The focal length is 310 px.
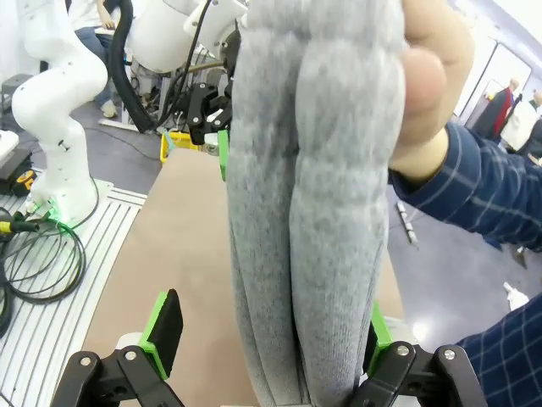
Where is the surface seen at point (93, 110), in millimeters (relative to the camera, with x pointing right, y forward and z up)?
(-1620, 2378, 947)

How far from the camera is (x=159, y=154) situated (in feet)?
7.073

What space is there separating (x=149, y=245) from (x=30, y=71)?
2628 mm

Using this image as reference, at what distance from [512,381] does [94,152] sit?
8.158 ft

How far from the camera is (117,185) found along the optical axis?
1831mm

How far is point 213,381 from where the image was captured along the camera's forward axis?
1.326 ft

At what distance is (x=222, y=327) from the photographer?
47.6 centimetres

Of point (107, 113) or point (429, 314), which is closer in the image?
point (429, 314)

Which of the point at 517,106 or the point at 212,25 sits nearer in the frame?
the point at 212,25

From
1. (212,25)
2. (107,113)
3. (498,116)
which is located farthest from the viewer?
(498,116)

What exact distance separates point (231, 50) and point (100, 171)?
1947 mm

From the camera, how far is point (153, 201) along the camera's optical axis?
0.631m

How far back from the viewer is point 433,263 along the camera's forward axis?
2.122m

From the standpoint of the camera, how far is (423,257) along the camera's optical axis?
7.040ft

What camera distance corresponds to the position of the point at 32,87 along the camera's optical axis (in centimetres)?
40.5

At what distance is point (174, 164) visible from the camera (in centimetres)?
74.5

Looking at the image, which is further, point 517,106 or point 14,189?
point 517,106

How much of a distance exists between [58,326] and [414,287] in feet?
6.529

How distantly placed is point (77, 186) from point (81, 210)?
74 millimetres

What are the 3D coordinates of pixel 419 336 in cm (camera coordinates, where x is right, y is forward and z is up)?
(88.9, 160.3, -72.8)

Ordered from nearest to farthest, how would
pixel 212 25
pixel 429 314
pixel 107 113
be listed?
pixel 212 25 → pixel 429 314 → pixel 107 113

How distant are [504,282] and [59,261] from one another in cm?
313.1

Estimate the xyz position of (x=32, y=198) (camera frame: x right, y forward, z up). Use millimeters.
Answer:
(-612, 622, 40)
